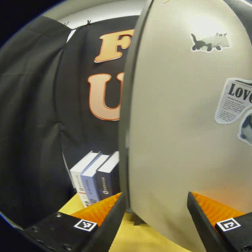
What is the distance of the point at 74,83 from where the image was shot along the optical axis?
0.734 metres

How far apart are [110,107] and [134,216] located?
1.942 ft

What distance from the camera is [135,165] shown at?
0.224 meters

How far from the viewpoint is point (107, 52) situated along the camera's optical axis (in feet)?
2.125

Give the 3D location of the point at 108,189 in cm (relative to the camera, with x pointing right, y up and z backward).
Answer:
(-5.3, -17.4, -27.8)

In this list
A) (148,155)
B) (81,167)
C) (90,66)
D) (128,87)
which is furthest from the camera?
(90,66)

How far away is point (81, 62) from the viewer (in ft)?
2.339

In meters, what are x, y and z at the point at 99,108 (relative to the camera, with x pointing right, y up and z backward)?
(-0.153, 0.113, -0.708)

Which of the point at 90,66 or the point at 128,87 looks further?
the point at 90,66

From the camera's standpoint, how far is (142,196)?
0.217m

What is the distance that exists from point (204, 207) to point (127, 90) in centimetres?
22.3

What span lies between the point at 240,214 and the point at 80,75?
2.978 ft

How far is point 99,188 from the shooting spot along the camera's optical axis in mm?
285

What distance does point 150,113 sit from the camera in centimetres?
18.1

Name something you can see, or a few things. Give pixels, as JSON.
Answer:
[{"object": "table", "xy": [150, 248]}]

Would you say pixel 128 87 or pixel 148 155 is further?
pixel 128 87

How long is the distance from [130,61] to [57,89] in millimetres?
706

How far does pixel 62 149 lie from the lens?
2.588 feet
